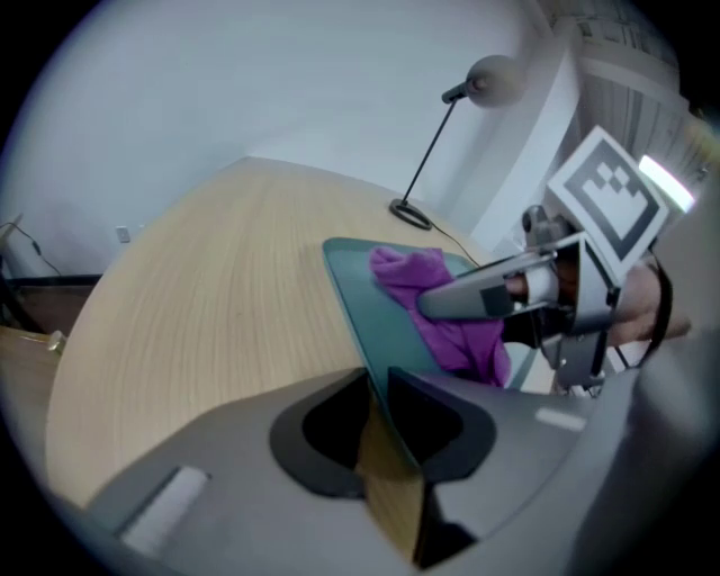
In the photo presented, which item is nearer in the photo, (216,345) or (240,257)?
(216,345)

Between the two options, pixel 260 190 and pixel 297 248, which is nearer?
pixel 297 248

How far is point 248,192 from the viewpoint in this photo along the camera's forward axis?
26.8 centimetres

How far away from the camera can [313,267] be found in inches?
7.16

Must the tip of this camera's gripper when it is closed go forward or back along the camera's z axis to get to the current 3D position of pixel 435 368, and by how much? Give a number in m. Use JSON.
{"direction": "forward", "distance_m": 0.027}

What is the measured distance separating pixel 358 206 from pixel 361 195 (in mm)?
140

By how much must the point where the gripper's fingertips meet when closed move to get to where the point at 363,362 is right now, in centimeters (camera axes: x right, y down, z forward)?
(-0.6, 0.9, 2.1)

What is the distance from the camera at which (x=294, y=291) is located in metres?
0.148

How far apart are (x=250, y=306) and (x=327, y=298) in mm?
68

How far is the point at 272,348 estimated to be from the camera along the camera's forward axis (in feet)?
0.349

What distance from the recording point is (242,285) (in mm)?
132

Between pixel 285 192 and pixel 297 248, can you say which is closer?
pixel 297 248

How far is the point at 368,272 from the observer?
0.191 meters

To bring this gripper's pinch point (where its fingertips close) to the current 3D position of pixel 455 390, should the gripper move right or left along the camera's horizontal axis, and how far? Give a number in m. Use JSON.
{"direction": "right", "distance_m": 0.036}

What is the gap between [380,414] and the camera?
0.360 ft

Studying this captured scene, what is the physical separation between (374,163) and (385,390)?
91.3 centimetres

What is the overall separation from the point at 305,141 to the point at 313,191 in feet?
1.432

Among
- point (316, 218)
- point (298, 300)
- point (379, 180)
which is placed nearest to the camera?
point (298, 300)

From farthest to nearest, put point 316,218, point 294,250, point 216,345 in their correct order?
1. point 316,218
2. point 294,250
3. point 216,345

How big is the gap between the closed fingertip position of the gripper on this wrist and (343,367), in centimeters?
2.2

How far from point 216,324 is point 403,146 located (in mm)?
988

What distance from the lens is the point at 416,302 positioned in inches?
6.07

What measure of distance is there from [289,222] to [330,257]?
0.103 m

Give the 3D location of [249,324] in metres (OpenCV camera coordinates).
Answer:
(-0.083, 0.029, 0.111)

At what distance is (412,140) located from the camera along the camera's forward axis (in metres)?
0.672

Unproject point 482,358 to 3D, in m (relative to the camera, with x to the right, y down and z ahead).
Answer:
(0.094, 0.056, 0.110)

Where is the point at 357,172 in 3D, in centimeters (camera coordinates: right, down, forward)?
(-1.9, -55.6, 73.5)
